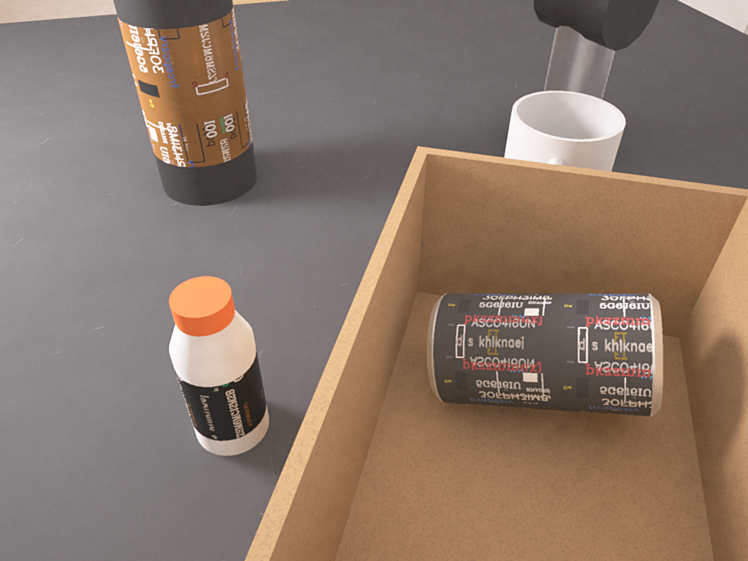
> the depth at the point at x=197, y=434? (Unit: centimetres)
Looking through the camera, the point at x=197, y=434 is about 35.5cm away.
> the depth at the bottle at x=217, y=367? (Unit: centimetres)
Looking through the camera, the bottle at x=217, y=367 is about 30.7cm away.
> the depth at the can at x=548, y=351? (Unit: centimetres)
Looking through the camera, the can at x=548, y=351 is about 31.9cm away.
